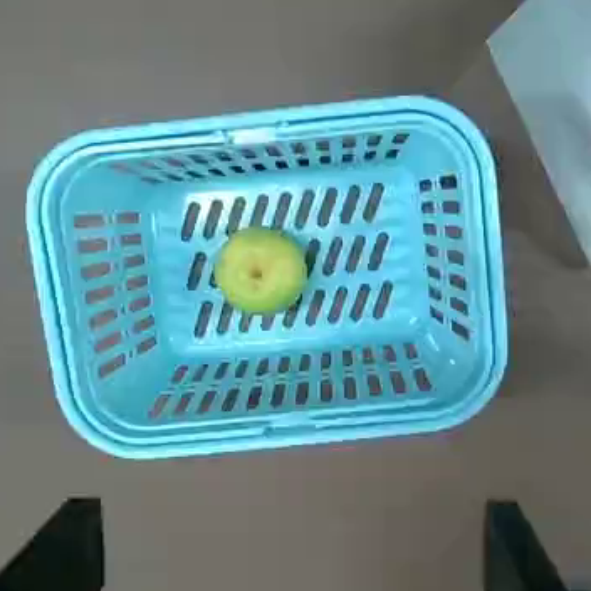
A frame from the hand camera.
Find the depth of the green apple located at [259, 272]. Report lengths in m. 0.561
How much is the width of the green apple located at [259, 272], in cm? 7.9
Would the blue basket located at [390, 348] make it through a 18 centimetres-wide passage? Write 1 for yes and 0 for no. 0
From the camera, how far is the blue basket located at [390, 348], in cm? 60.9
